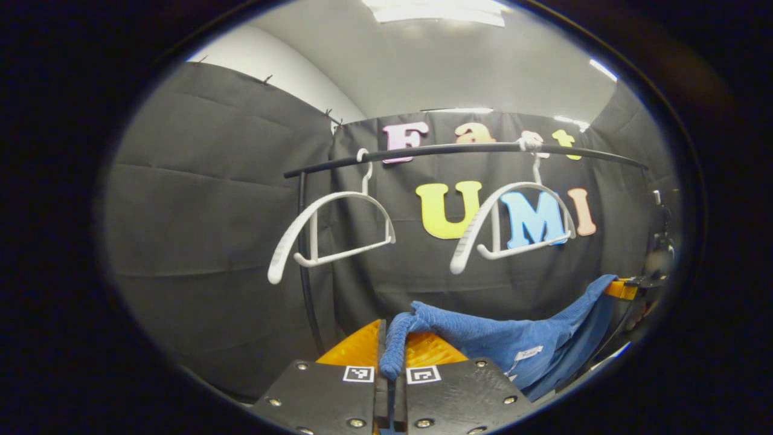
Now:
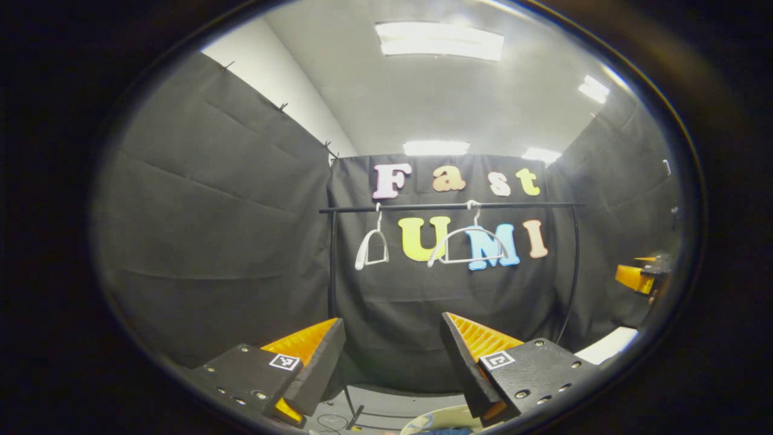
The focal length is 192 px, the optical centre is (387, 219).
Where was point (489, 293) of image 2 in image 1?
[531, 281]
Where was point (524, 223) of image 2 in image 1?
[569, 192]
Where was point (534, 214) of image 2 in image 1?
[578, 182]
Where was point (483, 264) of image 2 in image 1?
[524, 243]
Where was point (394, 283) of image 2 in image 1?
[412, 269]
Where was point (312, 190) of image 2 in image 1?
[309, 161]
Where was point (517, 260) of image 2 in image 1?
[565, 237]
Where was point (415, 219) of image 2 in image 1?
[437, 185]
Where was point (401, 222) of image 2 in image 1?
[419, 190]
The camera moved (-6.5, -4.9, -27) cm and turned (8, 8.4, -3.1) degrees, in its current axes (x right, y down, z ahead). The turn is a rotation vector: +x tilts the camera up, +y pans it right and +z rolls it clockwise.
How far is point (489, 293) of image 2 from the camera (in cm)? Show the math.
Same point in image 1: (531, 281)
Lens distortion: too large to triangulate
Estimated depth ≈ 97.8 cm
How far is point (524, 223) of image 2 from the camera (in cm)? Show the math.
Same point in image 1: (569, 192)
Lens distortion: too large to triangulate
Estimated depth ≈ 113.3 cm
